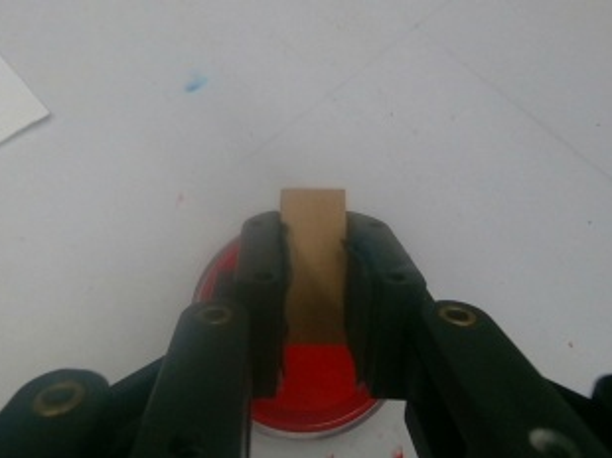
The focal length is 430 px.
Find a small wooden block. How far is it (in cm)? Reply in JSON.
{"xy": [310, 206], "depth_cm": 10.5}
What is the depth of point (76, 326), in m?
0.16
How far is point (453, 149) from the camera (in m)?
0.21
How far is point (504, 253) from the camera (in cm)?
18.9
